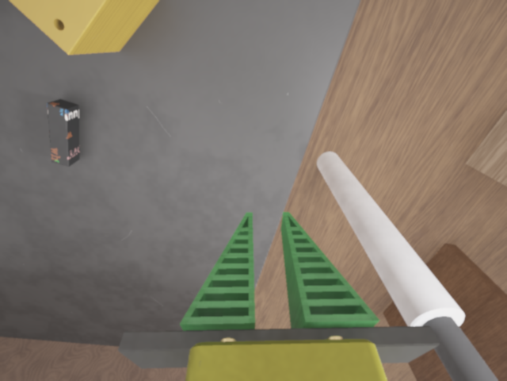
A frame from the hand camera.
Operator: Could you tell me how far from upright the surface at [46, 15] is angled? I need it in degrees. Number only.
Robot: 90
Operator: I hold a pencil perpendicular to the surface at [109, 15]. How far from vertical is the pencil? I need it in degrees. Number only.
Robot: 90
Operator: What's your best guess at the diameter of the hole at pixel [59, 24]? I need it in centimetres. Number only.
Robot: 0.6
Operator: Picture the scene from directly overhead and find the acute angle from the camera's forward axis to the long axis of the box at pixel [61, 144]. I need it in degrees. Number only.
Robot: 23
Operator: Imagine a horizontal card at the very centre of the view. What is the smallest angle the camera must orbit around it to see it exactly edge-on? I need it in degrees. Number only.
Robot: 58
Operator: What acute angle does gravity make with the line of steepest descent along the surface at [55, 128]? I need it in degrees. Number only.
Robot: 90
